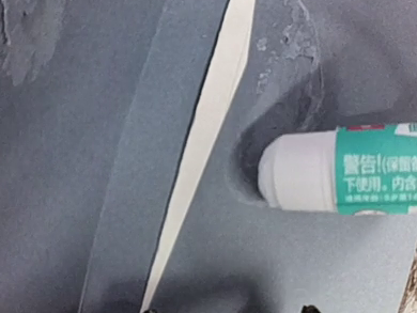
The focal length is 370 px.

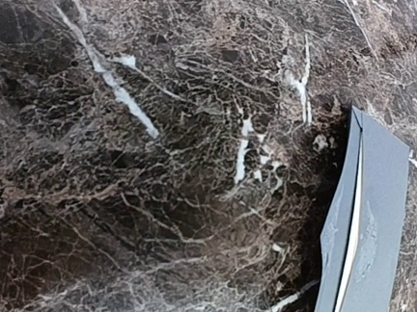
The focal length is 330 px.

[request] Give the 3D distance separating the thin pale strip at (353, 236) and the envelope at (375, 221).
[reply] 1.4 in
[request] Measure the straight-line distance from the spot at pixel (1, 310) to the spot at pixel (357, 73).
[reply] 11.9 in
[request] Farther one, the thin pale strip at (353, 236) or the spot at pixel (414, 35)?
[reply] the spot at pixel (414, 35)
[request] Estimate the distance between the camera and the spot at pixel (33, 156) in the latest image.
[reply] 5.3 in
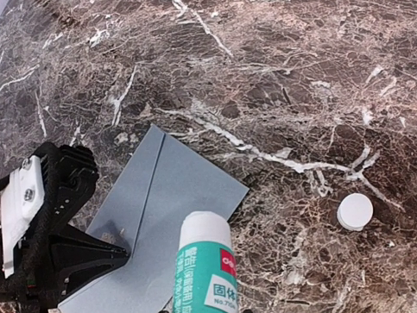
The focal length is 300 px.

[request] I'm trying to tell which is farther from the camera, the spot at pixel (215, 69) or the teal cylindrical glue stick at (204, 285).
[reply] the spot at pixel (215, 69)
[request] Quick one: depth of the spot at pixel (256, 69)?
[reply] 10.0 in
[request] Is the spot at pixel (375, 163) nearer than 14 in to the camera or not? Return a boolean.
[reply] true
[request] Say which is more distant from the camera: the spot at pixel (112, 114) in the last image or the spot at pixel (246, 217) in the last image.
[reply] the spot at pixel (112, 114) in the last image
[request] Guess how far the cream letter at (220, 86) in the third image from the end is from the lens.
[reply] 4.2 in
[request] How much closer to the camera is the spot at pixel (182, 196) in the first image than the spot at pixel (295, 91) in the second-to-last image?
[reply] 4.6 in
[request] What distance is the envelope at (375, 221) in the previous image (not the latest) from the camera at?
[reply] 9.9 in
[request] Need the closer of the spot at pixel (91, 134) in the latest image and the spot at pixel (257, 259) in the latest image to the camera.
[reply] the spot at pixel (257, 259) in the latest image
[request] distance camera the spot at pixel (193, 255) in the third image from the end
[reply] 4.1 in
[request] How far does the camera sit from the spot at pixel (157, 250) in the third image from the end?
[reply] 4.0 in
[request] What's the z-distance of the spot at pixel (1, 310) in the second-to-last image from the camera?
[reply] 4.6 in
